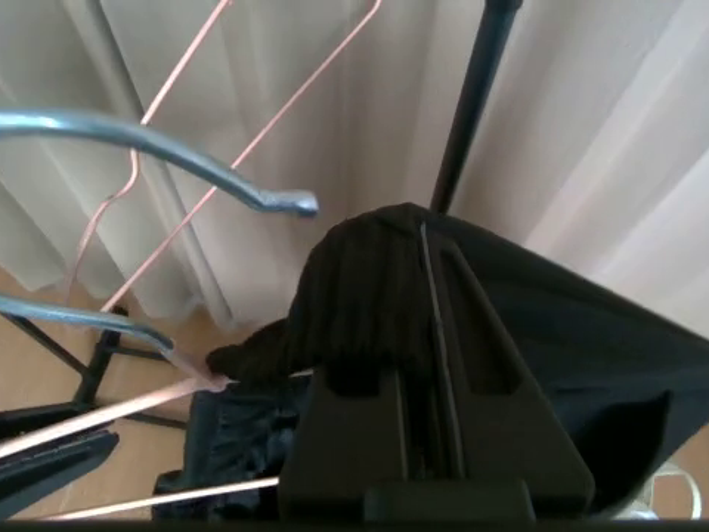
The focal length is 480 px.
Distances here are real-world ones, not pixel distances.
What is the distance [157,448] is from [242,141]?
2.832ft

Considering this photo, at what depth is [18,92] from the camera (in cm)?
72.4

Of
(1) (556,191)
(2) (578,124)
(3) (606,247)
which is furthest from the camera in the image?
(3) (606,247)

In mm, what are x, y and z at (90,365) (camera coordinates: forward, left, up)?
(1290, 698, -265)

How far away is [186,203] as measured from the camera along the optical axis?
89.4 centimetres

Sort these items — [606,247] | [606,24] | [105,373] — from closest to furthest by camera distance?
[606,24] → [606,247] → [105,373]

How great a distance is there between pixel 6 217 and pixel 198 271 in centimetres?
51.3

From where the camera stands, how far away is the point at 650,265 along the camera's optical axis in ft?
2.827

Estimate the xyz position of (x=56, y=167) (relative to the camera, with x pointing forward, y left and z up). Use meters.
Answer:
(0.858, 0.524, 0.174)

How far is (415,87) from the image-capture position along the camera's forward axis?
606 millimetres

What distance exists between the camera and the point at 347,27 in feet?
1.875

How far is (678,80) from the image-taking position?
1.786 ft

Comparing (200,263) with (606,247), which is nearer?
(606,247)

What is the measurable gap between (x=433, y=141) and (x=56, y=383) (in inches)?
47.54

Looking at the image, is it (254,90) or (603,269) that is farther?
(603,269)

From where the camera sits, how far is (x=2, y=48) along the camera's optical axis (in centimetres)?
66.7

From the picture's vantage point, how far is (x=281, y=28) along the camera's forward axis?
57.7 centimetres

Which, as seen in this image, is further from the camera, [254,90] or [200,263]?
[200,263]

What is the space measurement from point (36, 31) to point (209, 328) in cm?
89.1

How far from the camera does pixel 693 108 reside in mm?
570

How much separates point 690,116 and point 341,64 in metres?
0.444

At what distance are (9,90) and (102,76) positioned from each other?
16.4 centimetres

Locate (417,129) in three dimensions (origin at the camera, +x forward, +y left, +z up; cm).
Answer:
(66.2, -8.8, 18.9)
